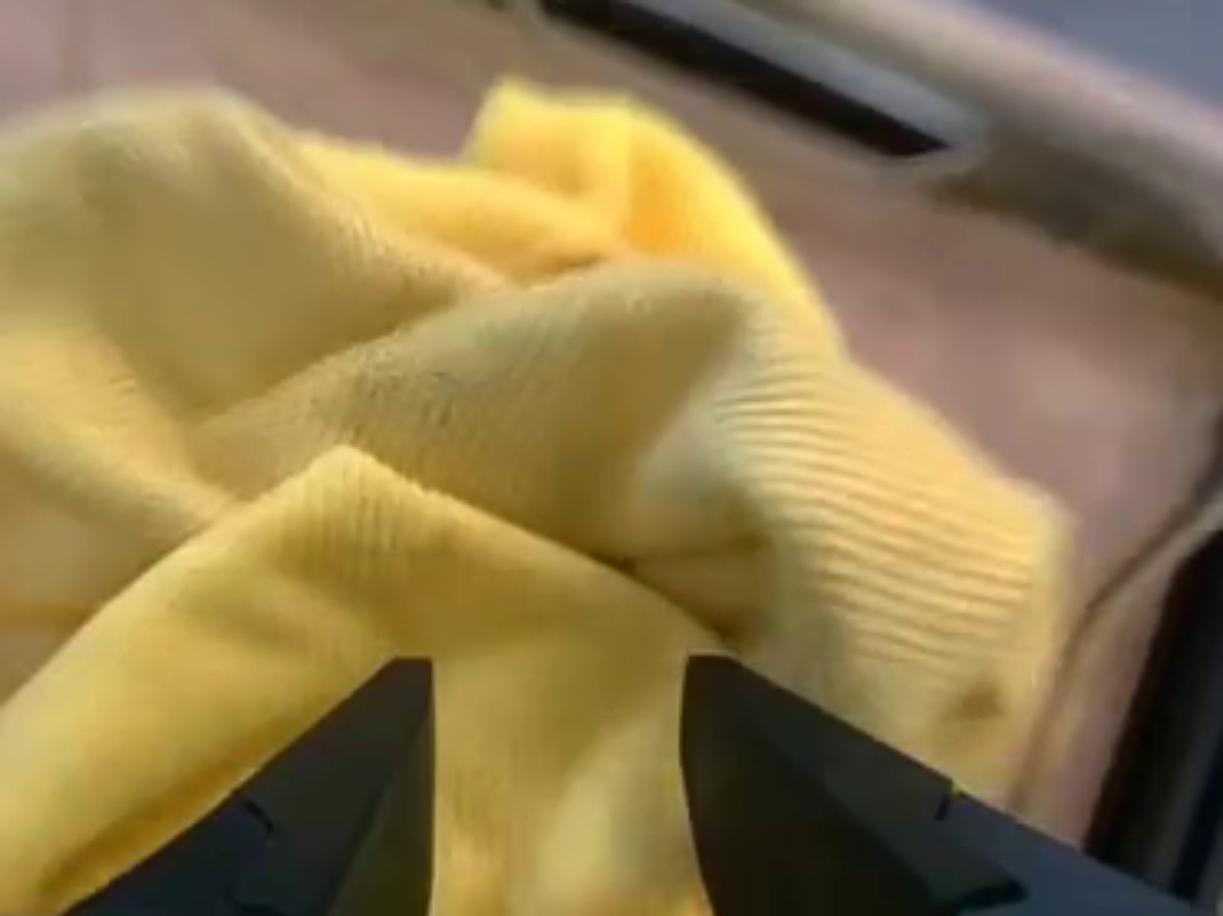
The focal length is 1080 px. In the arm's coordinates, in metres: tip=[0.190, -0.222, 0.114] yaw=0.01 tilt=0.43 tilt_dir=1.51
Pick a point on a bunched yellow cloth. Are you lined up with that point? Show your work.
Bunched yellow cloth: at (486, 489)
Spot straight below the gripper: (540, 672)
Error right in the picture ≈ -0.008 m
Error up in the picture ≈ 0.025 m
Picture right, in the arm's axes = (cos(yaw), sin(yaw)) = (cos(0.01), sin(0.01)) = (1.000, 0.010)
Picture up, in the arm's axes = (-sin(yaw), cos(yaw)) = (-0.010, 1.000)
Move = error right × picture right + error up × picture up = -0.008 × (1.000, 0.010) + 0.025 × (-0.010, 1.000) = (-0.008, 0.025) m
Goal = tip + move = (0.190, -0.222) + (-0.008, 0.025) = (0.182, -0.197) m
Length of the move = √((-0.008)² + 0.025²) = 0.026 m
Lined up (within 0.02 m)? 0.026 ≥ 0.02, so no
